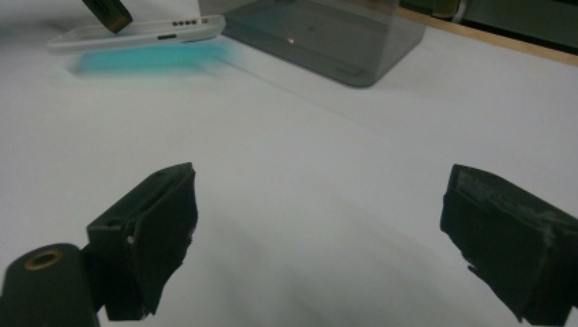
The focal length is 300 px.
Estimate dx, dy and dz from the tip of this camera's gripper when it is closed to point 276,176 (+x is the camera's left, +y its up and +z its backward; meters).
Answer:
(0.017, -0.002, -0.083)

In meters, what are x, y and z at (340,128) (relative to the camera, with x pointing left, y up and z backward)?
(-0.040, 0.027, -0.232)

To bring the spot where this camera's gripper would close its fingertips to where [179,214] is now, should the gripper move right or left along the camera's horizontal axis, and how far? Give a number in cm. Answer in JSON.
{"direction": "left", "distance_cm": 3.8}

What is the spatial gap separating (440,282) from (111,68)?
31.4 cm

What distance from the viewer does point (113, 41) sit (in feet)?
0.893

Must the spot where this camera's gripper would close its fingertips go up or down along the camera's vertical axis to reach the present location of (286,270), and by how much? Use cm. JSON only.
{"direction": "down", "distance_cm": 4.9}

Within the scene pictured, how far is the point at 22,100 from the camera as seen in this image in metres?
0.240

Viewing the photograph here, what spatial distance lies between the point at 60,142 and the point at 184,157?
91 mm

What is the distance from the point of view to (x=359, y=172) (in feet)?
0.659

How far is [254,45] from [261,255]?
23.4 cm

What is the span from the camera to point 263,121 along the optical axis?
233 mm

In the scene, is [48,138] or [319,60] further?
[319,60]

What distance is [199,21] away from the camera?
0.292 m

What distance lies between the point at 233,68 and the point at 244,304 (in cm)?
21.9

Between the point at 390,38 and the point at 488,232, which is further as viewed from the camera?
the point at 390,38

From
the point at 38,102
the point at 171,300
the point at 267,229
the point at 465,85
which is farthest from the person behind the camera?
the point at 465,85

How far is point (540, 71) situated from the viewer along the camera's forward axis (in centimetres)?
31.0

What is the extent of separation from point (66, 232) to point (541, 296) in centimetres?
20.1

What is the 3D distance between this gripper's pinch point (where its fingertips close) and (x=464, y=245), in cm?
5.3

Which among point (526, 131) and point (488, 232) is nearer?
point (488, 232)

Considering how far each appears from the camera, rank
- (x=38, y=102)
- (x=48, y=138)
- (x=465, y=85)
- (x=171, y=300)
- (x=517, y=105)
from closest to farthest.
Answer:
(x=171, y=300) < (x=48, y=138) < (x=38, y=102) < (x=517, y=105) < (x=465, y=85)

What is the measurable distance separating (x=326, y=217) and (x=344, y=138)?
0.239ft

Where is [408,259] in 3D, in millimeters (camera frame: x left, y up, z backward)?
(-64, -52, -159)

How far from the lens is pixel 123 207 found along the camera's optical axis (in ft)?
0.218

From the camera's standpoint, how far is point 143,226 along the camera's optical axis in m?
0.064

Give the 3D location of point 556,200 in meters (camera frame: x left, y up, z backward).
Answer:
(-0.174, -0.025, -0.191)

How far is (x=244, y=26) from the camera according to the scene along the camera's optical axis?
1.001 ft
